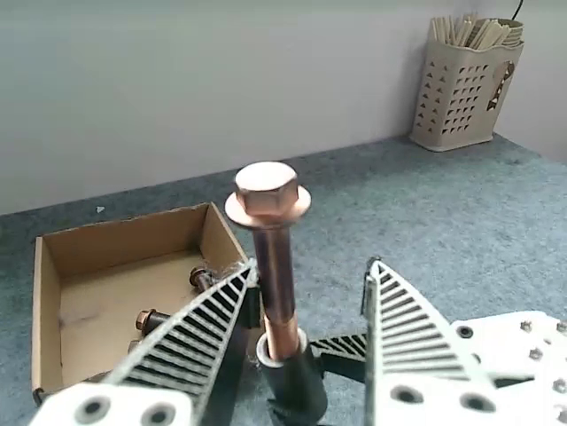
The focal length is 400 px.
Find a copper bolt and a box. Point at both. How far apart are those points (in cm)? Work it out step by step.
Copper bolt: pixel (268, 200), depth ≈ 8.8 cm
Box: pixel (101, 272), depth ≈ 36.9 cm
Difference across the image ≈ 17.4 cm
Depth difference = 36.9 - 8.8 = 28.1 cm
Total distance = √(difference across the image² + depth difference²) = √(17.4² + 28.1²) = 33.1 cm
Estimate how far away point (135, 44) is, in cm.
41.7
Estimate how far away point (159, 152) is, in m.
0.49
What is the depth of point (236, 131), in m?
0.53
